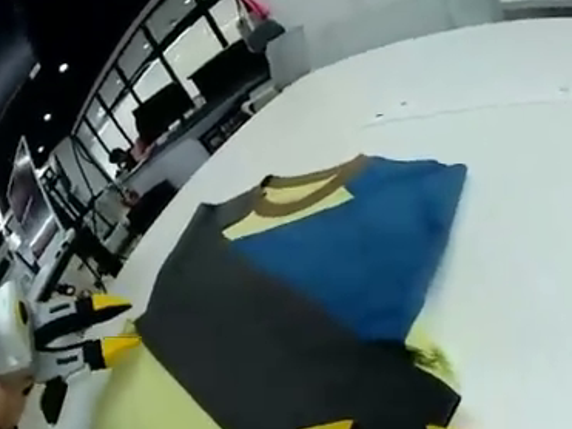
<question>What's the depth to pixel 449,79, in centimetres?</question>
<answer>Roughly 39.1 centimetres</answer>
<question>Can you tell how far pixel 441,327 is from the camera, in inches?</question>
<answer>Roughly 5.4 inches</answer>
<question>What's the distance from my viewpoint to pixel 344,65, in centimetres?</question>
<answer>Roughly 85.0 centimetres</answer>
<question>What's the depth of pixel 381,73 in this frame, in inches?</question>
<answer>Roughly 22.9 inches</answer>
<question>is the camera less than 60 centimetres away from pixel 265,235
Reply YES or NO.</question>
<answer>YES</answer>
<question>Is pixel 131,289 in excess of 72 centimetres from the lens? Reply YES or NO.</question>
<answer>NO</answer>
